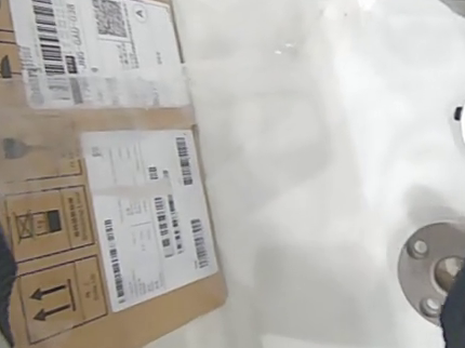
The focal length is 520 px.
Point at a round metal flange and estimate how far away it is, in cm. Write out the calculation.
Pixel: (430, 256)
Edge pixels: (411, 306), (446, 221)
Apparent size = sqrt((446 - 411)^2 + (306 - 221)^2) = 92 px
Physical size ≈ 5.0 cm
Distance from the camera = focal length * physical size / apparent size = 520 * 5.0 / 92 = 28.3 cm
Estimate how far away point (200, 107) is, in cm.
36.4
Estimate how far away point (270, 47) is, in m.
0.33
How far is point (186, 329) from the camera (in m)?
0.38
